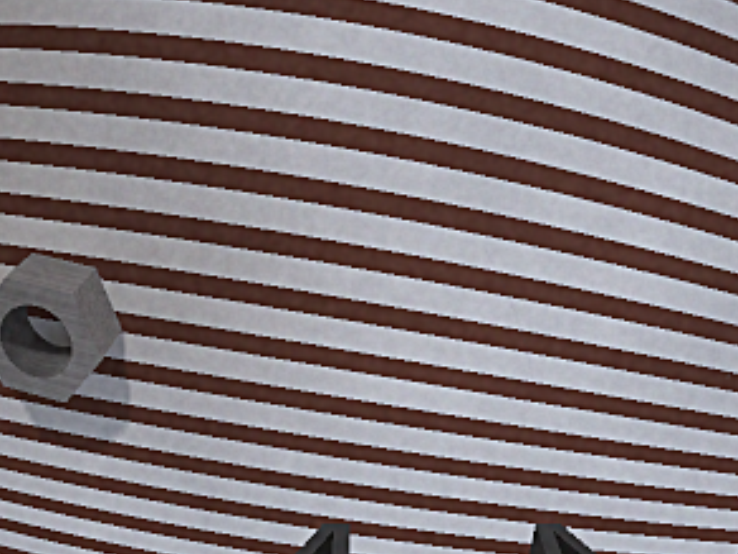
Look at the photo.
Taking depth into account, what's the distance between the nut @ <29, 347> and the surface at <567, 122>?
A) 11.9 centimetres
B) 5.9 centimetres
A

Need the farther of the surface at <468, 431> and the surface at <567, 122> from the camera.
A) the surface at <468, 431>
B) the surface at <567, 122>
A

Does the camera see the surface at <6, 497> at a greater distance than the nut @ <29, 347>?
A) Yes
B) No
A

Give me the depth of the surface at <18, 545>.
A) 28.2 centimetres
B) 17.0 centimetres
B

